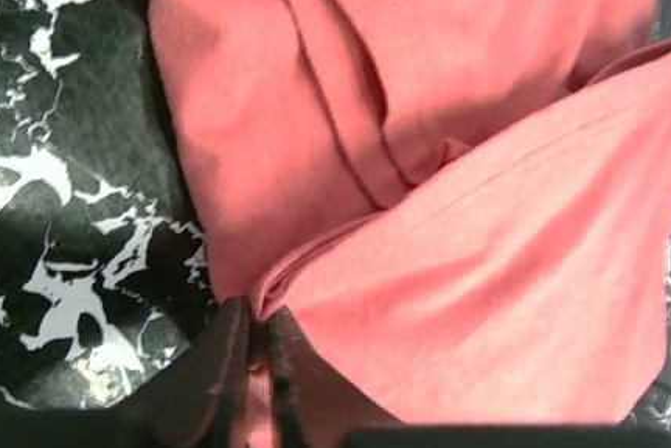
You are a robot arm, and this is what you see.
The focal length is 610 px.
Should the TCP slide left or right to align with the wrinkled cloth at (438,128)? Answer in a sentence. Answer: The answer is right.
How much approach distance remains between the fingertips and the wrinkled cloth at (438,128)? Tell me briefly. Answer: Around 6.7 centimeters forward.
